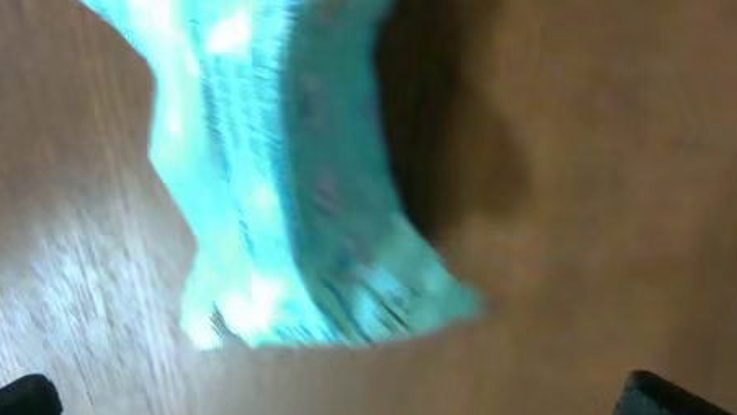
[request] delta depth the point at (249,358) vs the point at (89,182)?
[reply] ~3cm
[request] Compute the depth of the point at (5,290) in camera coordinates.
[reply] ~17cm
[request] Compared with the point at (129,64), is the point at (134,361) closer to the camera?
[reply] nope
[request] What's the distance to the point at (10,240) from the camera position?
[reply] ~16cm
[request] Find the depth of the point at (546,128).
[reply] ~14cm
